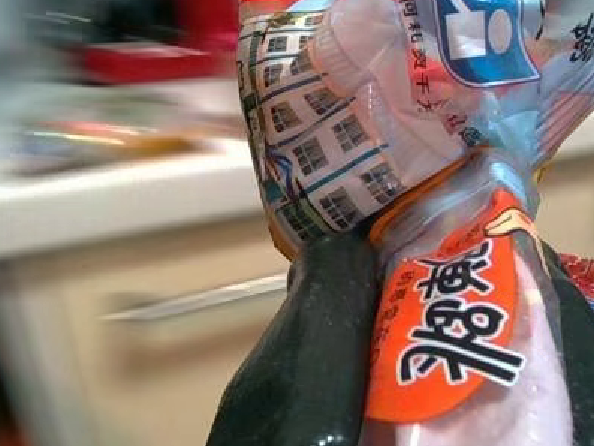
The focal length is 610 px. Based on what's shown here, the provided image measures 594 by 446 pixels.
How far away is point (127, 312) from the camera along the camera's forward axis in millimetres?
433

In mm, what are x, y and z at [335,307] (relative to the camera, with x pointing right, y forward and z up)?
(4, 69, -10)

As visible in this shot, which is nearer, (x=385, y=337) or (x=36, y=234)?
(x=385, y=337)

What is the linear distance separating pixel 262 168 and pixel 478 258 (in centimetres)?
3.7

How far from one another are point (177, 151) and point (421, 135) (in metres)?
0.34

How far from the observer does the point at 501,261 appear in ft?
0.21

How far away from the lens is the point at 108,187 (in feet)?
1.29

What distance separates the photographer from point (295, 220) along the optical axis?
0.296ft

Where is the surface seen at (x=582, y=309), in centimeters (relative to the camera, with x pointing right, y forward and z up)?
(3.3, 6.7, -1.0)

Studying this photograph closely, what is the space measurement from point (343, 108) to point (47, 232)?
348 millimetres

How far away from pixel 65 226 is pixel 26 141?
0.183 feet

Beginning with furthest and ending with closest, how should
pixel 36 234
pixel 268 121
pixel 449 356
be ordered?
pixel 36 234, pixel 268 121, pixel 449 356

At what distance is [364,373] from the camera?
6.3cm

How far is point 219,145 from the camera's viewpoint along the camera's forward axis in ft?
1.35

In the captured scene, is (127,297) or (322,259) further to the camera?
(127,297)

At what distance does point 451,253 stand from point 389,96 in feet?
0.07

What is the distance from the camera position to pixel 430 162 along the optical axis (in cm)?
7.8

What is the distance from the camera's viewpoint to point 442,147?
7.8cm

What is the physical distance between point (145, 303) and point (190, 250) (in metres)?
0.05

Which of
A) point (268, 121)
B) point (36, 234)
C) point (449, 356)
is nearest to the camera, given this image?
point (449, 356)

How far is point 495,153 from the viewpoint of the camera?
0.08 m

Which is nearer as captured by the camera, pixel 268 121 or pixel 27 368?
pixel 268 121

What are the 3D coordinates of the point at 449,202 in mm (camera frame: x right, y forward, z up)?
(19, 76, 3)
